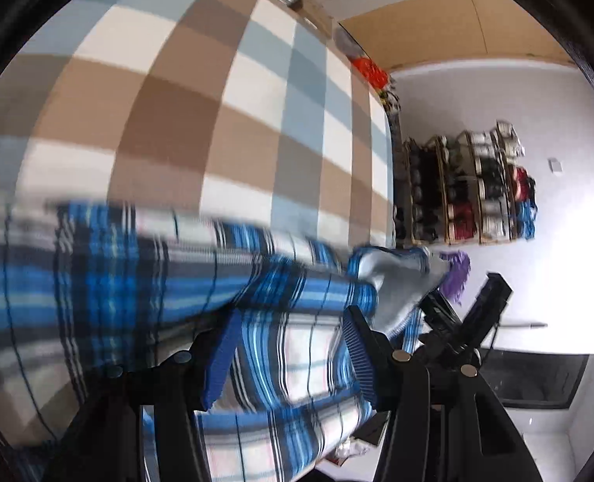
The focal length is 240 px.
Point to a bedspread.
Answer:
(198, 102)

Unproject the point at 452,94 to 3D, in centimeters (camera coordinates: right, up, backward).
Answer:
(116.7, 110.2, -128.0)

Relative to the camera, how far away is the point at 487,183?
0.958 metres

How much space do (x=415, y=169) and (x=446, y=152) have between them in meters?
0.233

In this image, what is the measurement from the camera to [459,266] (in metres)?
1.111

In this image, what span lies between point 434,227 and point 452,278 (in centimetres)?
31.5

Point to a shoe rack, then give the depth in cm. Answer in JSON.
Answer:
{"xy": [467, 188], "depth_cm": 109.3}

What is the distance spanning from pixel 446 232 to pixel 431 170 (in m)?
0.387

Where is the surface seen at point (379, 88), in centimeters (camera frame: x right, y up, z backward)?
(52.6, 97.0, -124.7)

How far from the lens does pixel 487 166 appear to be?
0.948m

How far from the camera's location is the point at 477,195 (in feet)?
3.361

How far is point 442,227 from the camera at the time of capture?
119.3 centimetres

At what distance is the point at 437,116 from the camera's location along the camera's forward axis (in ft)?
4.490

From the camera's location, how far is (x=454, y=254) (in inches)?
44.40

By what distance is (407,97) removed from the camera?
59.63 inches

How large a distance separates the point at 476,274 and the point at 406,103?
133.0 cm
